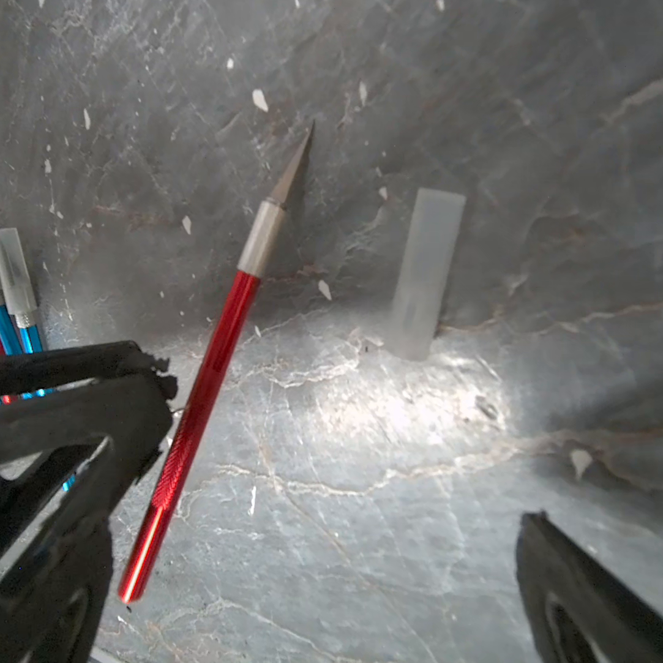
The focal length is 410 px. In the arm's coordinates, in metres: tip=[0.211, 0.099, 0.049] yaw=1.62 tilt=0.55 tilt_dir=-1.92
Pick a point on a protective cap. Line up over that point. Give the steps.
Protective cap: pixel (4, 238)
Spot straight below the gripper: (388, 435)
Offset right in the image: about -0.203 m
Offset up in the image: about 0.045 m
Image right, in the arm's axes = (cos(yaw), sin(yaw)) = (cos(1.62), sin(1.62)) = (-0.049, 0.999)
Image up, in the arm's axes = (-sin(yaw), cos(yaw)) = (-0.999, -0.049)
Move = offset right * image right + offset up * image up = -0.203 * (-0.049, 0.999) + 0.045 * (-0.999, -0.049) = (-0.035, -0.205) m
Target = tip + move = (0.211, 0.099) + (-0.035, -0.205) = (0.176, -0.106) m
Length of the move = sqrt((-0.035)^2 + (-0.205)^2) = 0.208 m
Lined up already (within 0.02 m)? 0.208 >= 0.02, so no
